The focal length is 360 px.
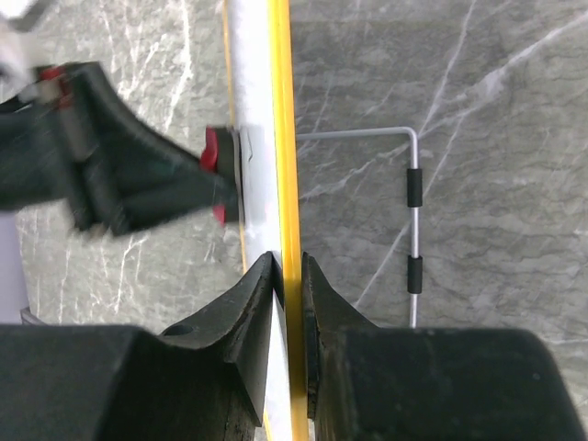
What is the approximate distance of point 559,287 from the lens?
217mm

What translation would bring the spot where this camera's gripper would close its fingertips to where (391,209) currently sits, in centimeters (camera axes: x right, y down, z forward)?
(7.1, -2.6, 11.4)

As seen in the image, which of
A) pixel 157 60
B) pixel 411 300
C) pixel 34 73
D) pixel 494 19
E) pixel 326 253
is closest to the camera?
pixel 34 73

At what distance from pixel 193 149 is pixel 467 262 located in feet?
0.882

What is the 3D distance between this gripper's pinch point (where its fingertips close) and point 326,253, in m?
0.154

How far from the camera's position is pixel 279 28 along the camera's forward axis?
0.334ft

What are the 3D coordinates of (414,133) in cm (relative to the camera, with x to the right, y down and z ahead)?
(7.7, -5.8, 24.4)

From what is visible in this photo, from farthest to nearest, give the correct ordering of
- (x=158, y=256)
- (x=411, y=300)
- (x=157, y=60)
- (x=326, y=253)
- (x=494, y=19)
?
(x=158, y=256)
(x=157, y=60)
(x=326, y=253)
(x=411, y=300)
(x=494, y=19)

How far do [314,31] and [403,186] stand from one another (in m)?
0.133

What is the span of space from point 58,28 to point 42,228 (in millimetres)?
318

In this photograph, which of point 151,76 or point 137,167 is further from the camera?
point 151,76

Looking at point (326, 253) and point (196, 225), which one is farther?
point (196, 225)

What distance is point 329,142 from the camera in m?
0.279

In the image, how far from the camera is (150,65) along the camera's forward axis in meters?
0.371

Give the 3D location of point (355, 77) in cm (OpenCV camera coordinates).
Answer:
(3.9, -10.1, 25.8)

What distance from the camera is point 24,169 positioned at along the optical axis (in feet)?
0.629

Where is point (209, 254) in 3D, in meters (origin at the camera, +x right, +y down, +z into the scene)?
(-0.097, 0.037, 0.380)

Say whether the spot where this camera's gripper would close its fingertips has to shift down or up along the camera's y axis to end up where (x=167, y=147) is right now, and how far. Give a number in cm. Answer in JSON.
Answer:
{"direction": "up", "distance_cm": 6.3}

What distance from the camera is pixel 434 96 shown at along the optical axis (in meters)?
0.233

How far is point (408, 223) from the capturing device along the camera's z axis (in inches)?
10.19

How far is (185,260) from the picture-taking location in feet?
1.329

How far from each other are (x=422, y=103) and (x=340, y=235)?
11.5 centimetres

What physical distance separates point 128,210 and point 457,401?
0.747ft

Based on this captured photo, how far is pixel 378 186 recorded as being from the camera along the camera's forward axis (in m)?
0.265

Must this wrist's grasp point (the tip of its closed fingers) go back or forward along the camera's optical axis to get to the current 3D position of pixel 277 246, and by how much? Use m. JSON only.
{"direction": "back", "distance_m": 0.027}

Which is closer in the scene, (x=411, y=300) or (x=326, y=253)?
(x=411, y=300)

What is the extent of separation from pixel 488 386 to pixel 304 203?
27.3 cm
